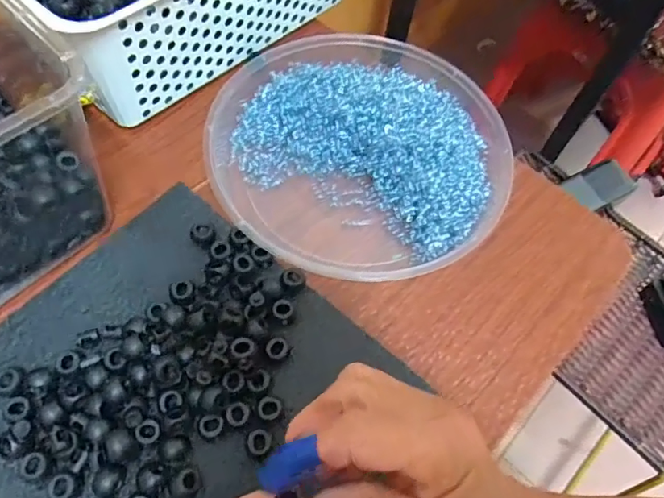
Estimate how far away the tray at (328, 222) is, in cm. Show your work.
Edge pixels: (205, 160), (514, 162)
Real size ≈ 25.0 cm
Apparent size = √((514 − 205)² + (162 − 160)²) = 309 px
Focal length ≈ 510 px
Depth = focal length × real size / apparent size = 510 × 25.0 / 309 = 41.3 cm
